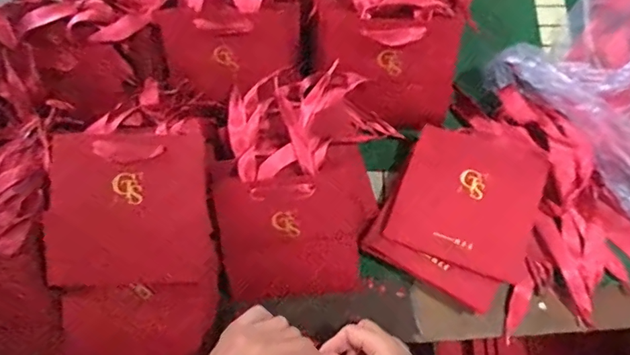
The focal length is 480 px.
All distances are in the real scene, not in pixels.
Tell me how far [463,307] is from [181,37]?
0.425 metres

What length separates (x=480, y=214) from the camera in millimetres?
498

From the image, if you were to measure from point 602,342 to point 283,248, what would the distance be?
1.647 ft

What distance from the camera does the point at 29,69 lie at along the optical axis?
1.645ft

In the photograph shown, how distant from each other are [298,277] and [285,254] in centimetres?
3.0

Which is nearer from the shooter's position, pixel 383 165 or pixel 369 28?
pixel 369 28

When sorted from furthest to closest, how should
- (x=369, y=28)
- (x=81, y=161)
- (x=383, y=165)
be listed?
(x=383, y=165)
(x=369, y=28)
(x=81, y=161)

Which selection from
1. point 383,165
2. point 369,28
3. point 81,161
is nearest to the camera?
point 81,161

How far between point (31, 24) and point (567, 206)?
58.3 cm

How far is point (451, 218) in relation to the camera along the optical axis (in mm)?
497

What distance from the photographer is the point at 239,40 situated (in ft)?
1.730

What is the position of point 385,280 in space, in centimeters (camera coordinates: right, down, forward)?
(7.7, 11.1, 51.8)

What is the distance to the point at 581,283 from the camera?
0.495m

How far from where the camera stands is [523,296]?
497 mm

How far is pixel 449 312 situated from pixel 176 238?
296 mm

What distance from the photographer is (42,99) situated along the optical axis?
1.693 feet

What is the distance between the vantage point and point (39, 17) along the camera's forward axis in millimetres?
487

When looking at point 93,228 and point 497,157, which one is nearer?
point 93,228

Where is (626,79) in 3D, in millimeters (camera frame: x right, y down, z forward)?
(321, -101, 491)

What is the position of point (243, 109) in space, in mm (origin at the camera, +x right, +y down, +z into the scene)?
(-77, -73, 514)

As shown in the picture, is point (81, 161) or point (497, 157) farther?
point (497, 157)

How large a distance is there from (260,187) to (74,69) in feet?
0.791

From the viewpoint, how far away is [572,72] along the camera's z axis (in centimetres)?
51.0
